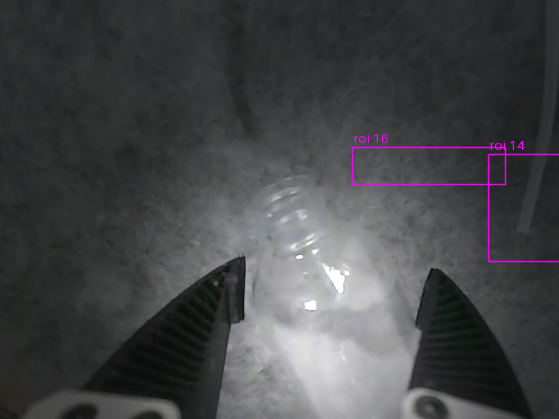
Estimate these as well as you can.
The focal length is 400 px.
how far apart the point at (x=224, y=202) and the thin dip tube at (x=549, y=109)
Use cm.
10.1
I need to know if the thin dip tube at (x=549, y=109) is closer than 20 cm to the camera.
yes
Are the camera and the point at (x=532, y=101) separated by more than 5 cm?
yes
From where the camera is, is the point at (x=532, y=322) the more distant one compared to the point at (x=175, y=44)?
yes
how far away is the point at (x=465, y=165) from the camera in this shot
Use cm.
12.5
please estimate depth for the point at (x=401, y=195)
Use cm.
12.9
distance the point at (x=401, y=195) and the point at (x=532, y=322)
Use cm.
7.6
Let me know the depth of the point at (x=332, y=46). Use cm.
11.1
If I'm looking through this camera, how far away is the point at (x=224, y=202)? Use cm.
12.9
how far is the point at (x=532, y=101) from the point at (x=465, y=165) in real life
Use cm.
2.5
